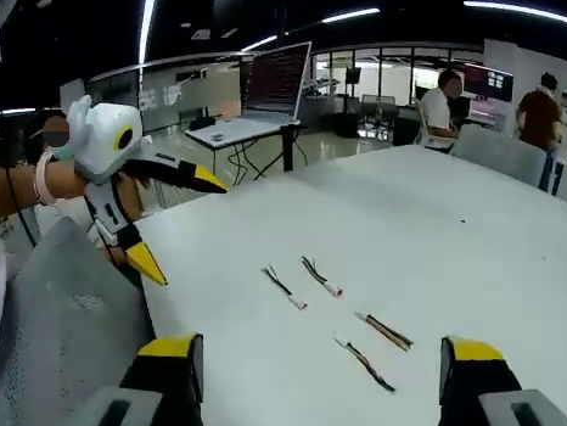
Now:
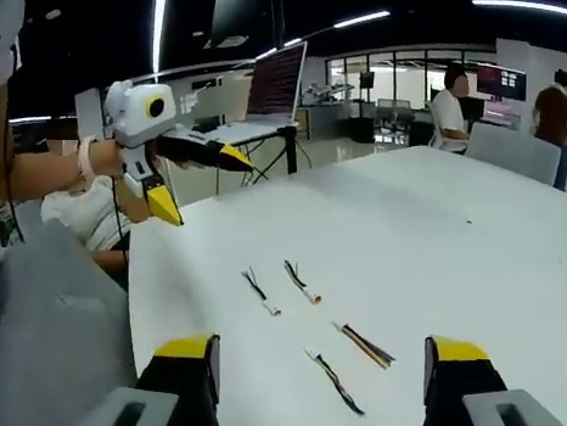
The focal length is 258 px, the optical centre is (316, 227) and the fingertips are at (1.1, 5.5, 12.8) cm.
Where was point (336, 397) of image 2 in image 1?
[367, 377]
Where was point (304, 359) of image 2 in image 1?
[334, 347]
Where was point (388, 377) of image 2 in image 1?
[411, 360]
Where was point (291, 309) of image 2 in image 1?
[315, 303]
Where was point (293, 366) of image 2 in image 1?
[324, 353]
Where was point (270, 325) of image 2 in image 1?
[297, 318]
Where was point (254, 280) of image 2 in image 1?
[276, 276]
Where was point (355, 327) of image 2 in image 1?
[375, 316]
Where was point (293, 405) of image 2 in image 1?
[331, 388]
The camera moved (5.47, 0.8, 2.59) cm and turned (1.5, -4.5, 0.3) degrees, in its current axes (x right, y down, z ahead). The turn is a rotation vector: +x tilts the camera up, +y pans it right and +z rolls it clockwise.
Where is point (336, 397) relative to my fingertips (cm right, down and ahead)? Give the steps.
Same point in image 1: (367, 377)
Lens distortion: too large to triangulate
Depth by eye: about 19.5 cm
Right of the camera: about 1.7 cm
Down from the camera: about 15.2 cm
From the fingertips = (right, down, depth) - fingertips = (1.7, 15.2, 19.5) - (1.1, 5.5, 12.8) = (0.6, 9.7, 6.7) cm
Between the fingers? no
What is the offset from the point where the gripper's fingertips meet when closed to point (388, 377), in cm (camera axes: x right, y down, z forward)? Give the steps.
Same point in image 1: (411, 360)
Lens distortion: too large to triangulate
Depth by eye: about 20.8 cm
Right of the camera: about 6.8 cm
Down from the camera: about 14.2 cm
From the fingertips = (right, down, depth) - fingertips = (6.8, 14.2, 20.8) - (1.1, 5.5, 12.8) = (5.7, 8.7, 8.0) cm
Between the fingers? no
